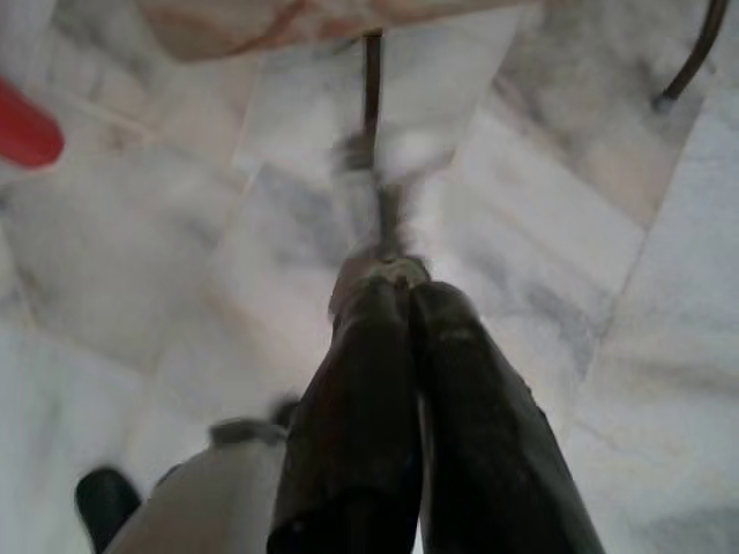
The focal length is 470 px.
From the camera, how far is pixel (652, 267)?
Its depth is about 69.4 cm.
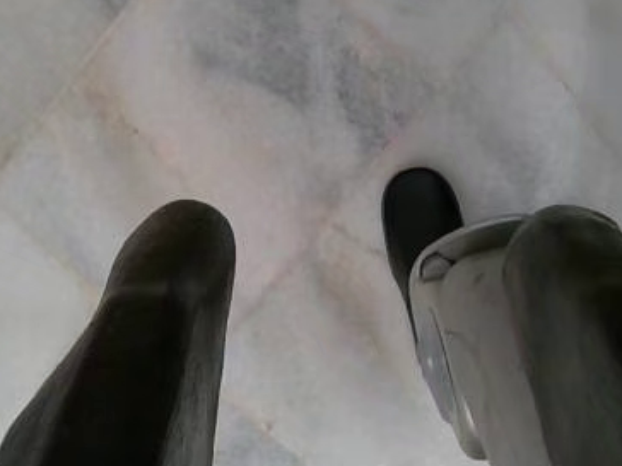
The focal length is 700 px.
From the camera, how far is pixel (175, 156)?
Its depth is about 65.1 cm.
